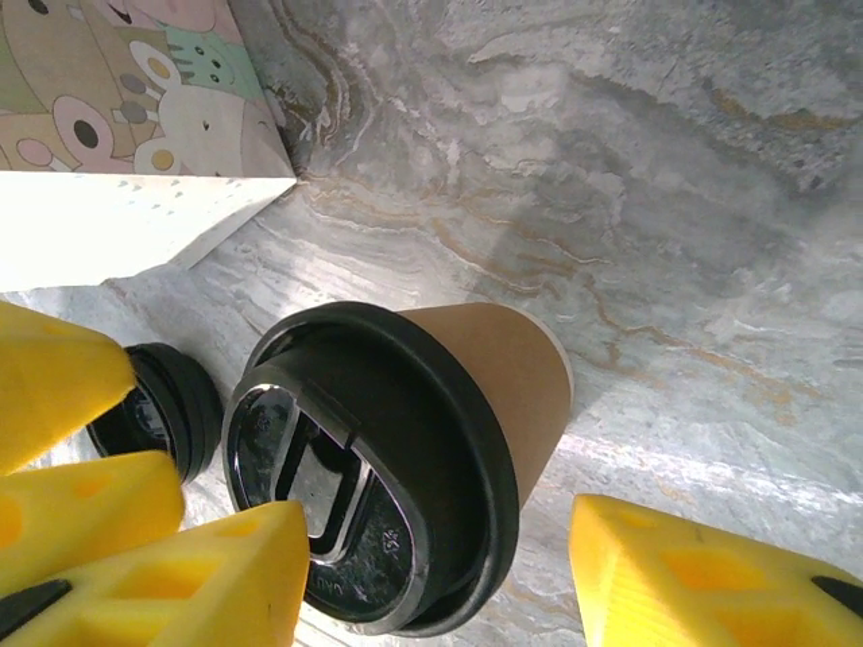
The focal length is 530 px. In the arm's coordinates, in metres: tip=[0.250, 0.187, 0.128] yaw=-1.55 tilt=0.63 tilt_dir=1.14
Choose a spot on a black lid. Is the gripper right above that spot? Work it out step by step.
Black lid: at (352, 401)
Where the gripper would land: (493, 476)
Offset right in the image ≈ -0.026 m
Offset up in the image ≈ 0.016 m
Image right, in the arm's axes = (cos(yaw), sin(yaw)) = (cos(-1.55), sin(-1.55)) = (0.021, -1.000)
Image up, in the arm's axes = (-sin(yaw), cos(yaw)) = (1.000, 0.021)
Move = offset right × image right + offset up × image up = -0.026 × (0.021, -1.000) + 0.016 × (1.000, 0.021) = (0.015, 0.026) m
Goal = tip + move = (0.250, 0.187) + (0.015, 0.026) = (0.265, 0.213) m
Distance to move = √(0.015² + 0.026²) = 0.030 m
Lined up (within 0.02 m)? 0.030 ≥ 0.02, so no
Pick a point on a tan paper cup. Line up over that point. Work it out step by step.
Tan paper cup: at (514, 357)
Where the gripper would land: (493, 476)
Offset right in the image ≈ -0.017 m, after correcting for the viewing angle (in raw pixels, the point is right of the landing spot)
Offset up in the image ≈ 0.013 m
Image right, in the arm's axes = (cos(yaw), sin(yaw)) = (cos(-1.55), sin(-1.55)) = (0.021, -1.000)
Image up, in the arm's axes = (-sin(yaw), cos(yaw)) = (1.000, 0.021)
Move = offset right × image right + offset up × image up = -0.017 × (0.021, -1.000) + 0.013 × (1.000, 0.021) = (0.013, 0.017) m
Goal = tip + move = (0.250, 0.187) + (0.013, 0.017) = (0.263, 0.204) m
Distance to move = √(0.013² + 0.017²) = 0.021 m
Lined up before the move (within 0.02 m)? 0.021 ≥ 0.02, so no
